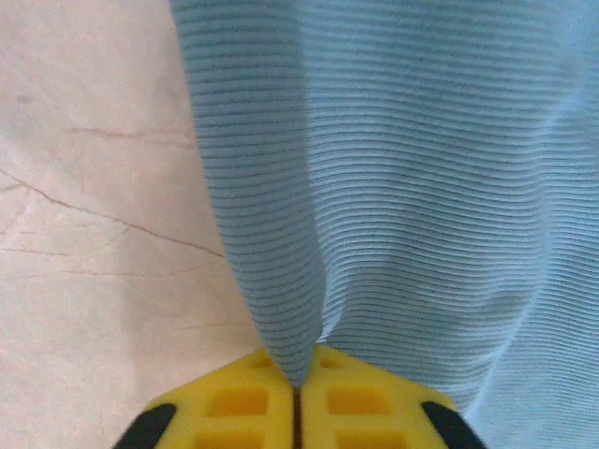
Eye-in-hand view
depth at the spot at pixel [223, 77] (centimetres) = 6.8
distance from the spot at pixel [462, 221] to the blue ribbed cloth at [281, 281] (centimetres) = 4.7
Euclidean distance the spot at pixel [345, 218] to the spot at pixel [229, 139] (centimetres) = 3.3
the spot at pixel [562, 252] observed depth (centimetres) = 10.0
